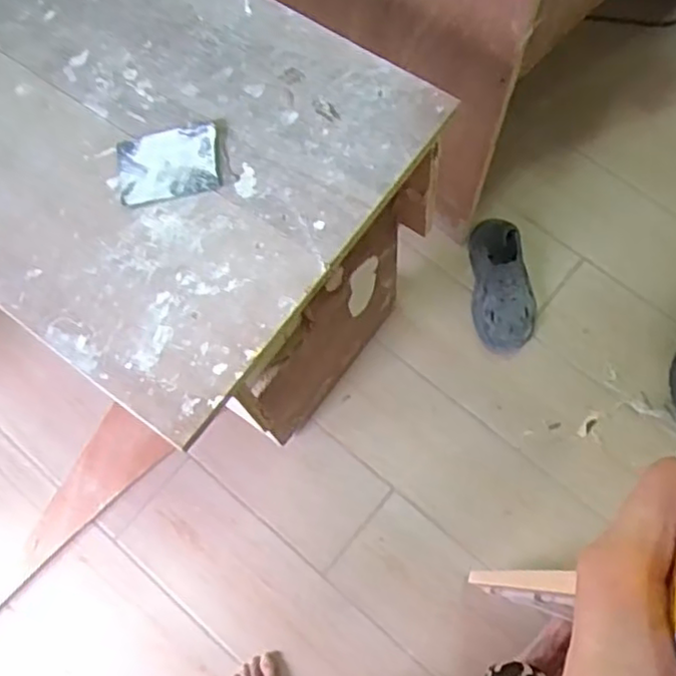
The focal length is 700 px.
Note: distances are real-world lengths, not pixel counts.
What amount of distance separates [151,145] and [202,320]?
225 mm

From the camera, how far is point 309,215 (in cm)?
73.5

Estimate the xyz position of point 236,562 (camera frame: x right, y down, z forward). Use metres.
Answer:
(-0.180, 0.396, 1.230)

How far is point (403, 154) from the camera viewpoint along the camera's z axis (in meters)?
0.75

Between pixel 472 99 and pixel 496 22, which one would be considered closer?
pixel 496 22

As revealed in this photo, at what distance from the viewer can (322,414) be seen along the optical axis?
51.89 inches

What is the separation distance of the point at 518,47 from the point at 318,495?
2.662ft

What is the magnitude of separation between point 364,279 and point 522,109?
72.4 cm

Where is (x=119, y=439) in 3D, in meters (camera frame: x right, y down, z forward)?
(-0.399, 0.186, 1.275)

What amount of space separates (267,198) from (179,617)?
0.81 m

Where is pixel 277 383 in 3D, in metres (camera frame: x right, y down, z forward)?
(-0.088, 0.066, 1.005)

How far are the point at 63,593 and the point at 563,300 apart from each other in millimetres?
1063

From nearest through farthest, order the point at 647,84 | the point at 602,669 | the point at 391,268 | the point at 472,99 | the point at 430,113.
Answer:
the point at 602,669, the point at 430,113, the point at 472,99, the point at 391,268, the point at 647,84

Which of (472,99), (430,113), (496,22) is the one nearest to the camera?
(430,113)

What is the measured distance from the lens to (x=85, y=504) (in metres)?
1.24

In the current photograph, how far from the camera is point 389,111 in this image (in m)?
0.77

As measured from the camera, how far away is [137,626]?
1208mm

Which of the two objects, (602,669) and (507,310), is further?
(507,310)

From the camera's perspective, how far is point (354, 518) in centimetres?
126.3

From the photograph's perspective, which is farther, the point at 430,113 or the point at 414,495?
the point at 414,495

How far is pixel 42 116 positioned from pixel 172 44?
17.8 centimetres

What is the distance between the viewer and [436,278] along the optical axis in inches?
54.83

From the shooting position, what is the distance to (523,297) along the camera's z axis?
51.76 inches
